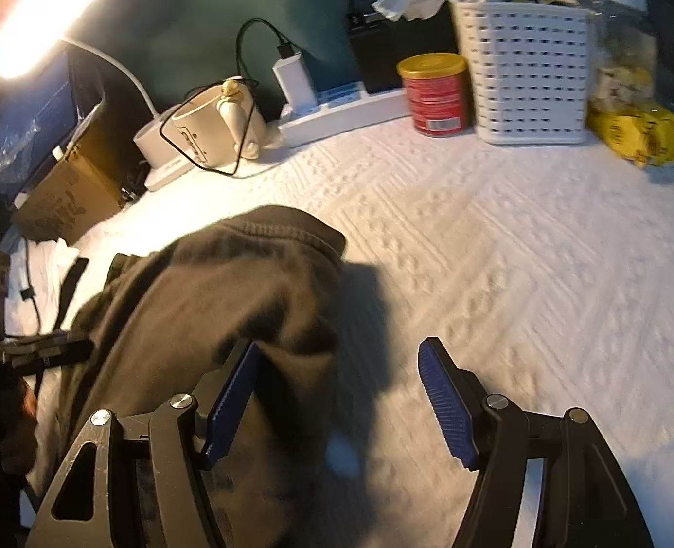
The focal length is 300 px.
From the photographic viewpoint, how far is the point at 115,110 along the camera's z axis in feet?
1.000

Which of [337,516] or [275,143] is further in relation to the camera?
[275,143]

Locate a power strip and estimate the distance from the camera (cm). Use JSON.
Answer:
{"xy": [343, 110], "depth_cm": 25.3}

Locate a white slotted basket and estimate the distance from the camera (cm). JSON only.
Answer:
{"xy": [527, 71], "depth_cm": 13.7}

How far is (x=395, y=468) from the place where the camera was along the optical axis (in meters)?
0.107

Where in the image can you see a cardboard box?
(65, 203)

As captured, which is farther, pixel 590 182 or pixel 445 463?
pixel 590 182

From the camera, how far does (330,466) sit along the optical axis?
116mm

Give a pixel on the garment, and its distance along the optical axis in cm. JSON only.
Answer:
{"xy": [206, 315], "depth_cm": 13.1}

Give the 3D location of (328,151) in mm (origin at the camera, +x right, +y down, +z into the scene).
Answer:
(-7, -111, 258)

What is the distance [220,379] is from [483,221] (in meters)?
0.159

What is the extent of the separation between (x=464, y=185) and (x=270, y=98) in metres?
0.262

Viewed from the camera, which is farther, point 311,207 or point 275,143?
point 275,143

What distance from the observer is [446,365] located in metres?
0.094

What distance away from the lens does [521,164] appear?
6.88 inches

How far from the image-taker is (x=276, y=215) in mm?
156

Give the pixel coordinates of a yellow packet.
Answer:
(644,130)

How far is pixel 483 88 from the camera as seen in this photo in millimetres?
165

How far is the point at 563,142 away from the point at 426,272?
6.49 inches

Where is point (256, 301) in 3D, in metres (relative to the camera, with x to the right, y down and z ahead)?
(-0.035, 0.012, 0.129)

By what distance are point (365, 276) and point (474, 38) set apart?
176 millimetres

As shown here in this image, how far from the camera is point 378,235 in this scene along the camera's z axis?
0.183 meters

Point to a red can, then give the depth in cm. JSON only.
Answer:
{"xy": [435, 96], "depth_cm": 19.3}
